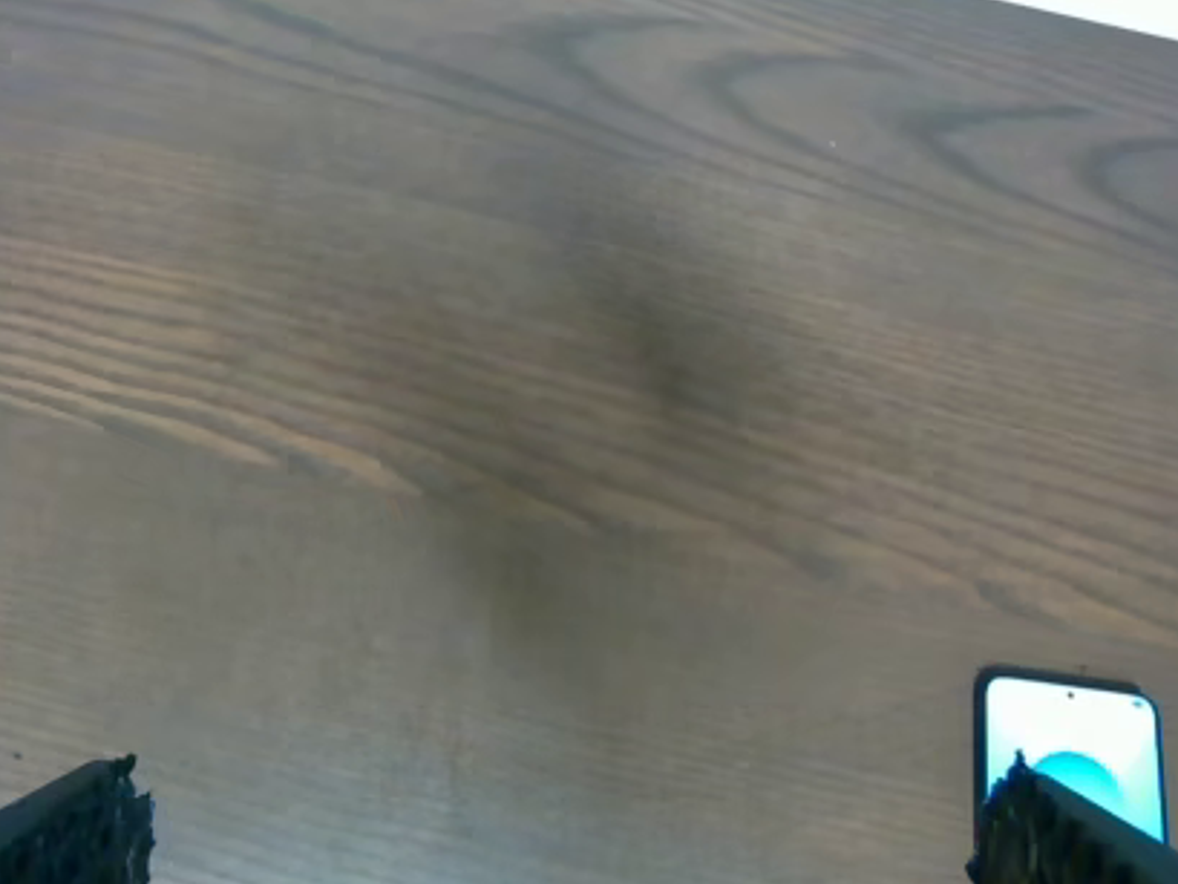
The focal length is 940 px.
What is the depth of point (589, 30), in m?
0.482
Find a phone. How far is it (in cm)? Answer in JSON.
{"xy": [1067, 718], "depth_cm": 38.0}
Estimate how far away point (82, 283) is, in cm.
40.9
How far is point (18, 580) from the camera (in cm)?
36.5
